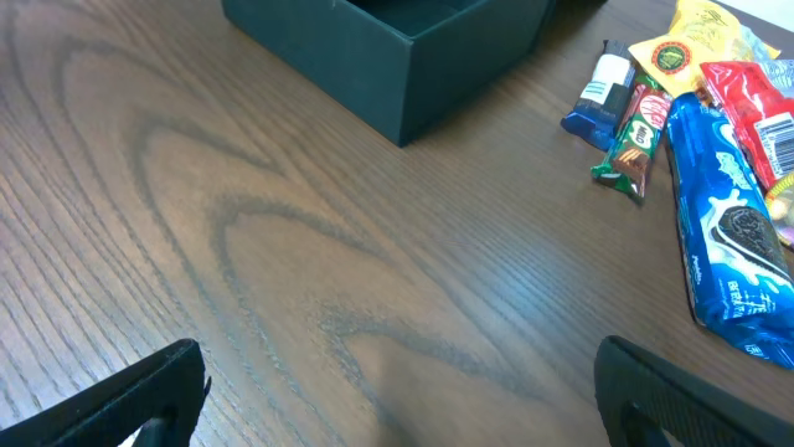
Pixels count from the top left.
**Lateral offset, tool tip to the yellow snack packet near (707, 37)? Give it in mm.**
right 261 mm

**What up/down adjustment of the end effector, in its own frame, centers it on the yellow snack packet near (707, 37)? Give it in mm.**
up 73 mm

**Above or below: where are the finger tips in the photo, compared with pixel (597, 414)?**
above

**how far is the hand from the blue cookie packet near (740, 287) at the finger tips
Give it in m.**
approx. 0.198 m

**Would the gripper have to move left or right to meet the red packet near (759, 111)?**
right

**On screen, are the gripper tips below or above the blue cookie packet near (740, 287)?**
below

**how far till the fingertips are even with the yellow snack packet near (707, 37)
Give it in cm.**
approx. 29.7 cm

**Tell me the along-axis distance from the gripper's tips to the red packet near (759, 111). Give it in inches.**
approx. 8.9 in

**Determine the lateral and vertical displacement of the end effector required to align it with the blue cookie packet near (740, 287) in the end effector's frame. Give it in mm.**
right 169 mm, then down 39 mm

